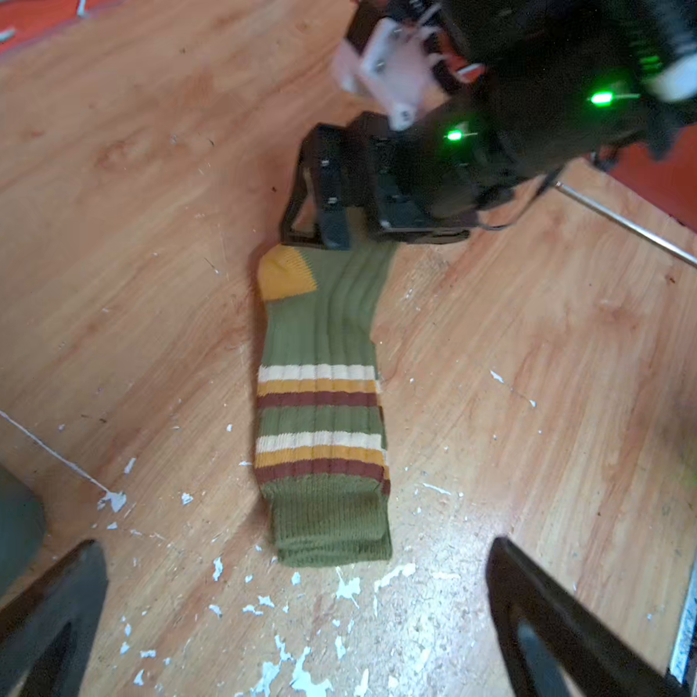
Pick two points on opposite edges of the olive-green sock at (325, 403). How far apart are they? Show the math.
Real size: about 9.1 cm
Edge pixels: (255, 403), (381, 404)
Apparent size = sqrt((381 - 255)^2 + (404 - 403)^2) = 126 px
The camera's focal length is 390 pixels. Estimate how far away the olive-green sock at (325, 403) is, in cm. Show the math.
Distance from the camera = focal length * real size / apparent size = 390 * 9.1 / 126 = 28.2 cm
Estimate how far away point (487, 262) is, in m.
0.36
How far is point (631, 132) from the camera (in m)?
0.16
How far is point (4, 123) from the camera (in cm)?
34.7
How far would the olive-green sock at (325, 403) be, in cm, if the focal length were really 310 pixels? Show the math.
Distance from the camera = focal length * real size / apparent size = 310 * 9.1 / 126 = 22.4 cm
